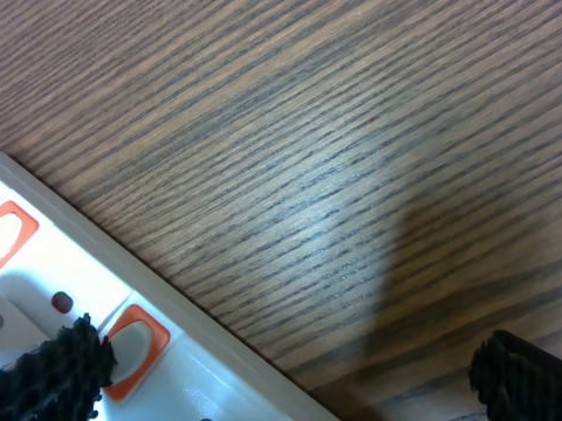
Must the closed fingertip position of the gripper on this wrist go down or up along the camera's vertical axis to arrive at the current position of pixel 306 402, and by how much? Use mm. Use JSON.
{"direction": "down", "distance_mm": 20}

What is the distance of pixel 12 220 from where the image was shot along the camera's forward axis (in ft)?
0.387

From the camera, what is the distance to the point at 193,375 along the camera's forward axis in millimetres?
100

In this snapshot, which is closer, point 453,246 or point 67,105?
point 453,246

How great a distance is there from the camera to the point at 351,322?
112 millimetres

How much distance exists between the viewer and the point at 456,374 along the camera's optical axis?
0.104 m

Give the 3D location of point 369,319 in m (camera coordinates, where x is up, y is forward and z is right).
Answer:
(-0.032, 0.110, 0.026)

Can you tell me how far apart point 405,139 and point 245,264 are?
2.44 inches

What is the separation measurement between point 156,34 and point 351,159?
0.081 meters

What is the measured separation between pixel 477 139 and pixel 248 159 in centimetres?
6.8

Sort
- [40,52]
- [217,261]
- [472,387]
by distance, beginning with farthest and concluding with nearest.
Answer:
[40,52] > [217,261] > [472,387]

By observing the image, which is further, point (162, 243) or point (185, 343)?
point (162, 243)

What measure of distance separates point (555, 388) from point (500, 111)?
72 millimetres

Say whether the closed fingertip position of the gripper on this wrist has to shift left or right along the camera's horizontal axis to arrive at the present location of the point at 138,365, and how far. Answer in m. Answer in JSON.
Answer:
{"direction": "left", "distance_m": 0.042}

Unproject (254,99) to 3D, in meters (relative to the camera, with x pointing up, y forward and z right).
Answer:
(0.035, 0.122, -0.008)

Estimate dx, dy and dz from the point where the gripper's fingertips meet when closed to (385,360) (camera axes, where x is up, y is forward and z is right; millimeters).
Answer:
(-9, 14, 26)

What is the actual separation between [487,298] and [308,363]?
0.055 metres

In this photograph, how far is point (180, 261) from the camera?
126 mm

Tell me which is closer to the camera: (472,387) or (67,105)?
(472,387)

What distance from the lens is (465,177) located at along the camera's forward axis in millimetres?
105

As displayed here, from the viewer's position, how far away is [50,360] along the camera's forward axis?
0.076 m

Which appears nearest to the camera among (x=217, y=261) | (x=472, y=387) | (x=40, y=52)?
(x=472, y=387)

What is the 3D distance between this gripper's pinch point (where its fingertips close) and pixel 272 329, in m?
0.024

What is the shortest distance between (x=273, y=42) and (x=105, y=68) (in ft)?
0.201

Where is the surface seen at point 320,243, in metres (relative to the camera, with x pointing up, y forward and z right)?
(-0.010, 0.115, 0.012)

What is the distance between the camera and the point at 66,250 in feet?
0.374

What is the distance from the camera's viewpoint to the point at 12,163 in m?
0.140
